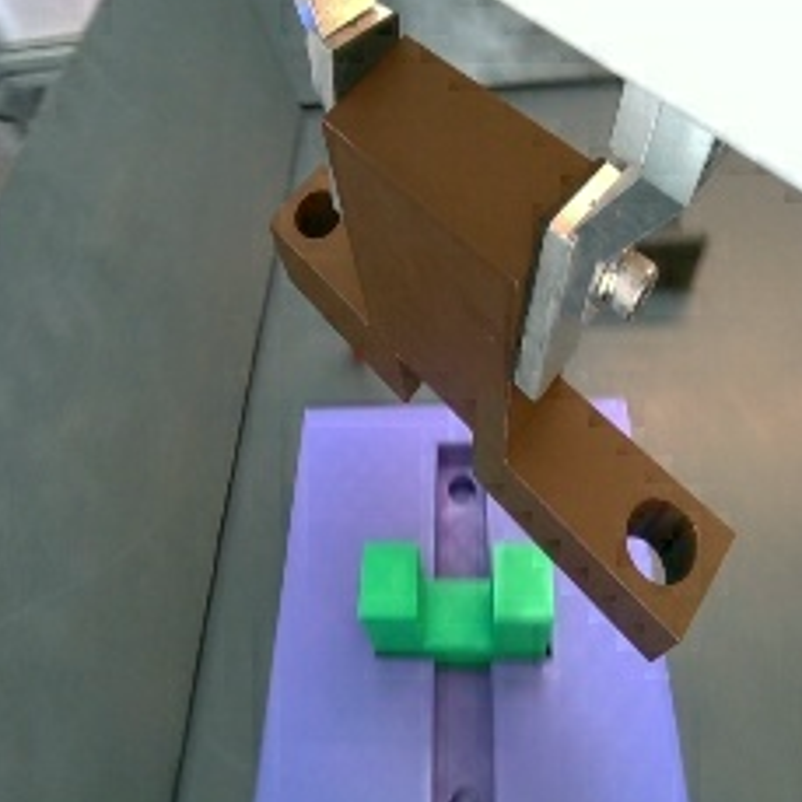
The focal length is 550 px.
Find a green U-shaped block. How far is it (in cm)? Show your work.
Pixel: (408, 611)
Edges: (358, 604), (551, 604)
Size in the image = 551 - 358 = 193 px
Physical size: about 9.9 cm
Depth = focal length * physical size / size in the image = 550 * 9.9 / 193 = 28.2 cm
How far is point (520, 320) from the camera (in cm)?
13.1
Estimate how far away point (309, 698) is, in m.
0.321
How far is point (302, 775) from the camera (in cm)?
30.4
